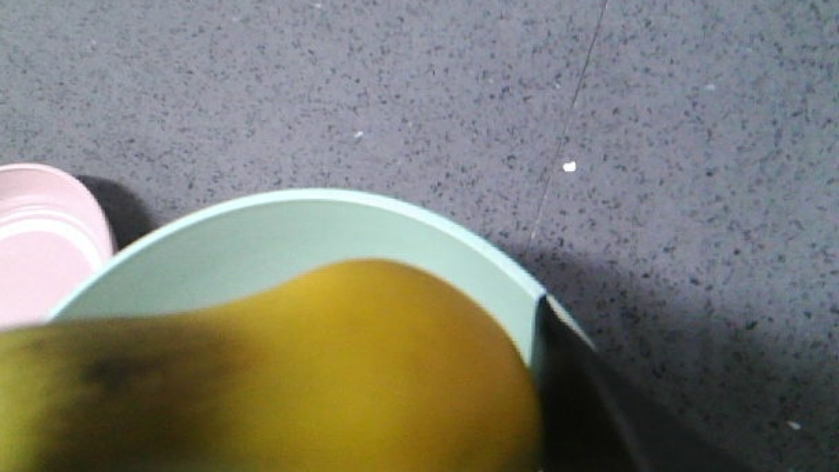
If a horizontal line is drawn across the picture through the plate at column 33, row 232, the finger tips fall below it.
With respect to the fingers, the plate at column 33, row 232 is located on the left.
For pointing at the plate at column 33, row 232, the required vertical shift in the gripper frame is down.
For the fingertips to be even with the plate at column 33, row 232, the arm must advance 0.23 m.
